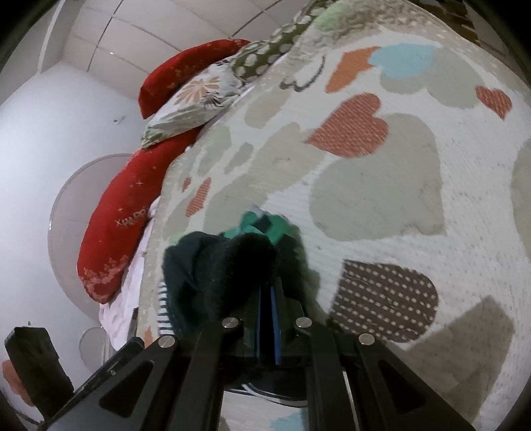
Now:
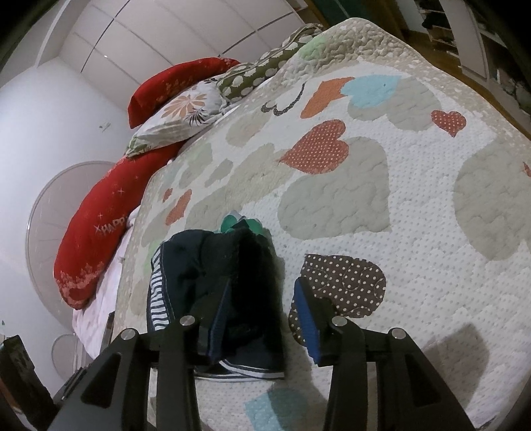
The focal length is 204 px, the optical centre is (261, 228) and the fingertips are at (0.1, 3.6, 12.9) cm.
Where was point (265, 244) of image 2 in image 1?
[288, 247]
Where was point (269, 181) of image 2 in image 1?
[296, 167]
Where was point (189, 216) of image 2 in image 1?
[208, 207]
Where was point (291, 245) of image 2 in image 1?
[326, 246]
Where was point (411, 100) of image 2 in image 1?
[450, 72]
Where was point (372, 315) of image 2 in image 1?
[418, 339]
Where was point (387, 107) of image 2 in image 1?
[426, 79]
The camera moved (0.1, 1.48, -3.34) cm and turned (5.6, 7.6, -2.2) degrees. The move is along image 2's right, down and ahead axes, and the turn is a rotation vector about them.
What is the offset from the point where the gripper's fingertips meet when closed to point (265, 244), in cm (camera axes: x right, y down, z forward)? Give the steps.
In image 1: (288, 247)
Lens distortion: small
With the camera's turn undone = (288, 247) rotated by (-5.6, -7.6, 2.2) degrees = (260, 268)
Parallax in y = 268 − 244 = 24 px
Pixels from centre = 268 − 228 = 40 px
Depth = (focal length × move down − pixels from centre × move ahead) / parallax = (204 × 1.48 − 40 × (-3.34)) / 24 = (301.92 − (-133.6)) / 24 = 435.52 / 24 = 18.1 cm
Right of the camera = (x − centre x) × depth / focal length = (265 − 261) × 18.1 / 204 = 0.4 cm
Down from the camera = (y − centre y) × depth / focal length = (244 − 228) × 18.1 / 204 = 1.4 cm
Offset = (right, down, depth) − fingertips = (0.4, 1.4, 18.1) − (0.1, 3.6, 12.9) = (0.3, -2.2, 5.2) cm
Between the fingers? no
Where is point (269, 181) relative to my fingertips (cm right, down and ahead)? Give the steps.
In image 1: (296, 167)
Lens distortion: small
With the camera's turn undone = (296, 167) rotated by (-5.6, -7.6, 2.2) degrees = (270, 190)
Parallax in y = 190 − 181 = 9 px, too small to triangulate
Estimated depth ≈ 24.8 cm
Right of the camera = (x − centre x) × depth / focal length = (269 − 261) × 24.8 / 204 = 1.0 cm
Down from the camera = (y − centre y) × depth / focal length = (181 − 228) × 24.8 / 204 = -5.7 cm
Offset = (right, down, depth) − fingertips = (1.0, -5.7, 24.8) − (0.1, 3.6, 12.9) = (0.9, -9.3, 11.9) cm
Between the fingers? no
